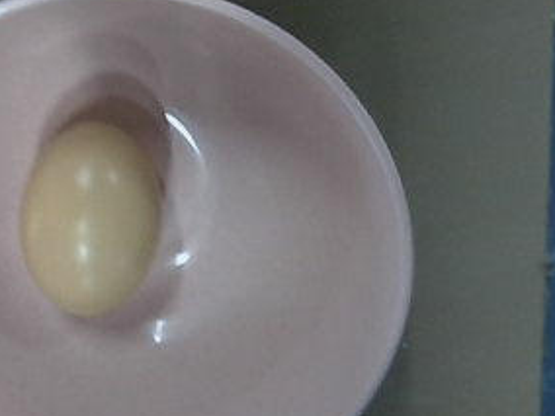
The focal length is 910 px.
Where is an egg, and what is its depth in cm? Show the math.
Position in the image: (92, 190)
Endpoints: (84, 315), (96, 122)
Apparent size = √((96 - 84)² + (315 - 122)²) = 193 px
True size ≈ 5.7 cm
Depth = focal length · true size / apparent size = 910 · 5.7 / 193 = 26.9 cm
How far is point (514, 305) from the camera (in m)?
0.323
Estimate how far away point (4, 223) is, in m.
0.288
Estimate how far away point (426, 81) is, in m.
0.298
